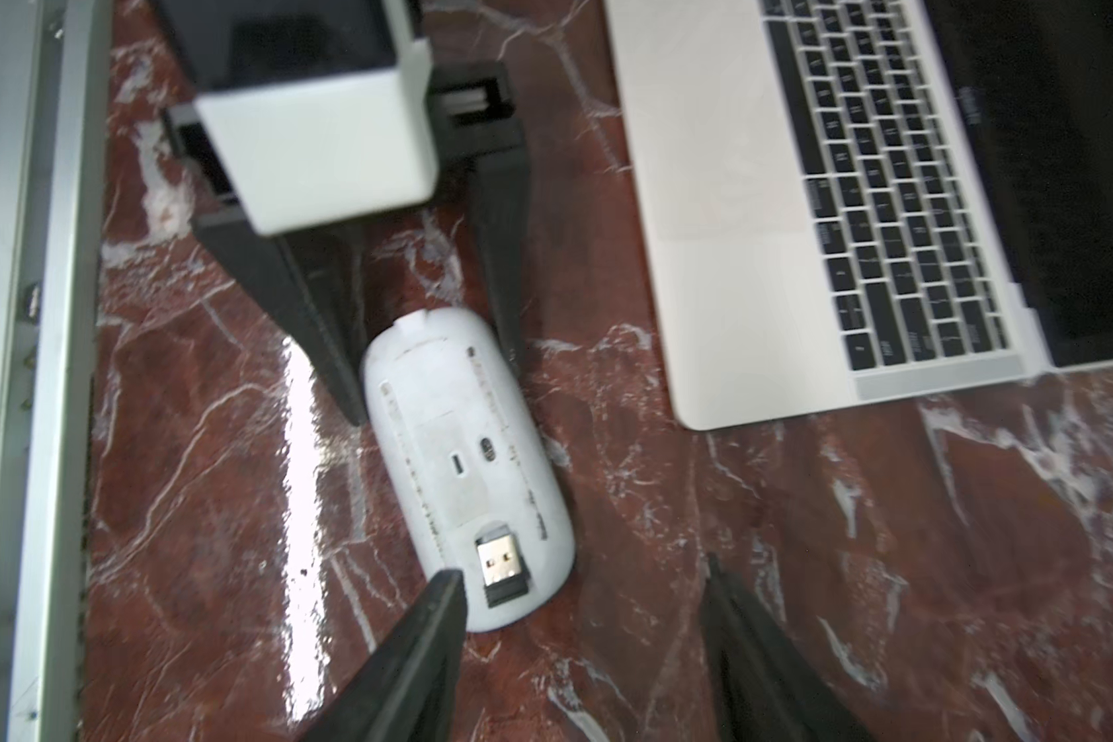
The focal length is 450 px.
Query: If a vertical line swept across the image from right to left, which would it hit last: the white mouse or the laptop?
Result: the white mouse
Query: With view-space z negative in front of the camera, would the laptop or the white mouse have a z of smaller magnitude? Answer the laptop or the white mouse.
Result: the white mouse
Query: If a fog effect that thickens with distance were added to this image, which of the white mouse or the laptop would look more washed out?
Result: the laptop
Query: If you cropped rows off the top of the photo one at a time, which of the laptop or the white mouse would disappear first?
Result: the laptop
Query: Measuring how far the white mouse is from the laptop, with the tape's end hooked on the white mouse, which way does the tape run across the photo: left or right?
Result: right
